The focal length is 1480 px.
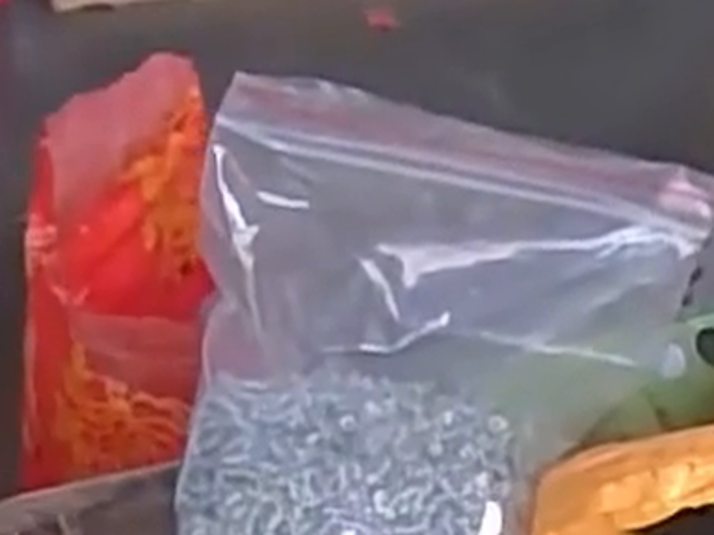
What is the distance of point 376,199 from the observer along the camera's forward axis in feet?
1.426

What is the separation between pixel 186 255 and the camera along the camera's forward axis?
908mm

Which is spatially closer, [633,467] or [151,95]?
[633,467]

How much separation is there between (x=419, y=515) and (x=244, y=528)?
49 mm

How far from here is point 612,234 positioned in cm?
47.6

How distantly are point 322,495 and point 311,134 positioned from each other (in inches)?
3.97

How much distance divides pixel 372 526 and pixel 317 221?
0.088 metres

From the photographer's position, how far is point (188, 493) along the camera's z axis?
0.434 m

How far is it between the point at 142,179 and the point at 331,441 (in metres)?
0.434

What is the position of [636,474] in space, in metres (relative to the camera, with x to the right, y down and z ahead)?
(0.070, 0.052, 0.378)

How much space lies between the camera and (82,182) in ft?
2.812

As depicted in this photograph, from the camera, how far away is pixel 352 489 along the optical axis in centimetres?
41.0

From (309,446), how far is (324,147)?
0.088 m

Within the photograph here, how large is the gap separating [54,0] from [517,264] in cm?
236.3

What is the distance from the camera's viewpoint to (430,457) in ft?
1.407

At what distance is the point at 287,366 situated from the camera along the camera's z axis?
45.6 centimetres

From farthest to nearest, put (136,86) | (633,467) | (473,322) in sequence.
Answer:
(136,86)
(473,322)
(633,467)

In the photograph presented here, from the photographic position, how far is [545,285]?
0.469 meters

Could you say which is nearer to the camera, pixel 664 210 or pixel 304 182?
pixel 304 182

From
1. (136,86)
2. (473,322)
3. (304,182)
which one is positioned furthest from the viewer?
(136,86)

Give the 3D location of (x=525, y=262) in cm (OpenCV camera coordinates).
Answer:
(5.3, -0.1, 47.2)

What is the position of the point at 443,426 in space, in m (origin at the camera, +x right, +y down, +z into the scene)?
(0.025, 0.047, 0.441)
